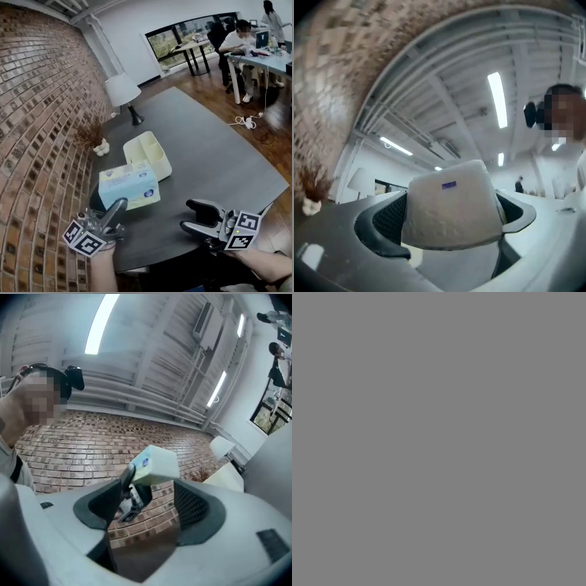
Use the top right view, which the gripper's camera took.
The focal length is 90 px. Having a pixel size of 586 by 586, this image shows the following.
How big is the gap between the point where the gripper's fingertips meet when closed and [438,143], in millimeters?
2658

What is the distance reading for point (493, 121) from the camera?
7.264 ft

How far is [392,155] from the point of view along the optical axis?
124.88 inches

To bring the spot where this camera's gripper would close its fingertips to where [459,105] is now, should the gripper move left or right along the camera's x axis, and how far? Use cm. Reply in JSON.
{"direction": "right", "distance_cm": 43.5}

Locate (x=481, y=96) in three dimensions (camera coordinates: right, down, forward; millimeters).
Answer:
(917, -1135, 1656)

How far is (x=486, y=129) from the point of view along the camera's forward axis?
98.59 inches

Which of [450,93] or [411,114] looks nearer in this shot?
[450,93]

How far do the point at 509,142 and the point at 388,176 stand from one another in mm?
5292

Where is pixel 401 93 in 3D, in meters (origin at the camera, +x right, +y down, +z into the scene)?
(-0.760, -1.009, 1.441)

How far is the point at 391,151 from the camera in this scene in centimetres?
312.3

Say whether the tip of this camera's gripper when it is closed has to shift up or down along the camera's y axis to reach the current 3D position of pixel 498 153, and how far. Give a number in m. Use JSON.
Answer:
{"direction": "down", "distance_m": 0.303}

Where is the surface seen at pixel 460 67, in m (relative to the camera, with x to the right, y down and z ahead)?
(0.358, -1.436, 1.234)

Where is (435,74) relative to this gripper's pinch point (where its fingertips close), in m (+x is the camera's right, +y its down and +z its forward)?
(-0.111, -1.348, 1.203)

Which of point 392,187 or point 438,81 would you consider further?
point 392,187

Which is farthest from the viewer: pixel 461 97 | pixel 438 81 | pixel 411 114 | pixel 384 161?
pixel 384 161

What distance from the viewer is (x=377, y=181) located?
9.606ft

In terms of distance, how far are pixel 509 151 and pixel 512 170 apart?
0.965m

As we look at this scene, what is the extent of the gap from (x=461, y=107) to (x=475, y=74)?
794mm

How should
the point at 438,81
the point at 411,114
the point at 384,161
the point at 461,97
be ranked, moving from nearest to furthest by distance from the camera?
the point at 438,81, the point at 461,97, the point at 411,114, the point at 384,161

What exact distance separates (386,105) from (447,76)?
53.92 inches

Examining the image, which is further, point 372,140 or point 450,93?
point 372,140

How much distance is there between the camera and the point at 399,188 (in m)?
3.502

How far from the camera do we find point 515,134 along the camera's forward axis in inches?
91.24

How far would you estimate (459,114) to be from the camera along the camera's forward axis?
1983 mm

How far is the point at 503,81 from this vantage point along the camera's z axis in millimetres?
1263

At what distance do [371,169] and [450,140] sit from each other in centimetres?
320.7

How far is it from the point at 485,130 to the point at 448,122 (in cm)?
129.3
